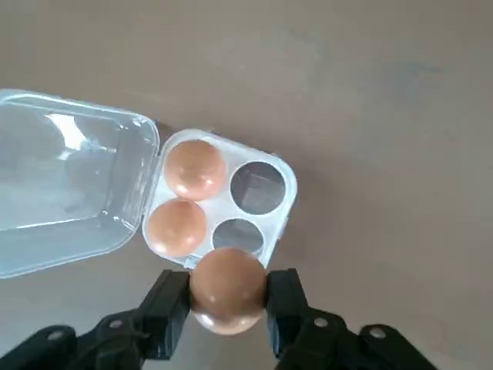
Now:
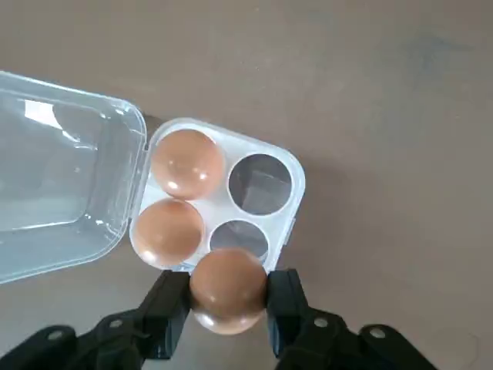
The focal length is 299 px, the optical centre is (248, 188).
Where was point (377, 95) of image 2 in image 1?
[362, 110]
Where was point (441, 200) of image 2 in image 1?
[416, 204]
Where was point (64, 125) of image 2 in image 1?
[85, 134]
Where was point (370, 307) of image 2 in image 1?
[352, 296]
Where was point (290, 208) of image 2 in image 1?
[284, 208]
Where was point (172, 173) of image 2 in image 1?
[181, 178]
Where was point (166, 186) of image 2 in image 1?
[175, 189]
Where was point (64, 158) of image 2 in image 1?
[87, 162]
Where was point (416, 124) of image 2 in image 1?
[396, 136]
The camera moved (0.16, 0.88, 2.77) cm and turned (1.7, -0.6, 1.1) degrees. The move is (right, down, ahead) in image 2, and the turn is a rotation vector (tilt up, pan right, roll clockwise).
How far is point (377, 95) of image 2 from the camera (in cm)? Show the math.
Same point in image 1: (362, 110)
Lens distortion: small
Without the rotation = (362, 110) rotated by (-1.7, 0.6, -1.1) degrees = (363, 117)
Parallax in y = 117 − 95 = 22 px
Pixels from centre = 117 − 188 = -71 px
Depth = (focal length × move down − pixels from centre × move ahead) ÷ parallax = (299 × 0.88 − (-71) × 2.77) ÷ 22 = (263.12 − (-196.67)) ÷ 22 = 459.79 ÷ 22 = 20.9 cm
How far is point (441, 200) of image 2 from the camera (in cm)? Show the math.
Same point in image 1: (416, 204)
Lens distortion: small
Without the rotation = (416, 204) rotated by (-1.7, 0.6, -1.1) degrees = (421, 210)
Parallax in x = 421 − 441 = -20 px
Pixels from centre = 421 − 248 = 173 px
Depth = (focal length × move right − pixels from centre × move ahead) ÷ parallax = (299 × 0.16 − 173 × 2.77) ÷ (-20) = (47.84 − 479.21) ÷ (-20) = -431.37 ÷ (-20) = 21.6 cm
